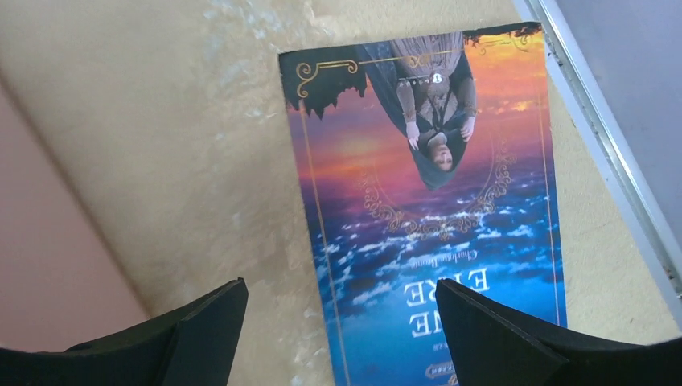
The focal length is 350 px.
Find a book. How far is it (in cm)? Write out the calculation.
Location: (417, 112)
Endpoints: (308, 226), (556, 195)
Size in the image = sqrt((556 - 308)**2 + (226 - 195)**2) = 250 px
Real size ~ 14.4 cm
Depth = focal length * real size / size in the image = 350 * 14.4 / 250 = 20.2 cm
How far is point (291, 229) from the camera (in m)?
0.220
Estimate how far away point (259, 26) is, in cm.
20.6
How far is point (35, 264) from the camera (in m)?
0.179
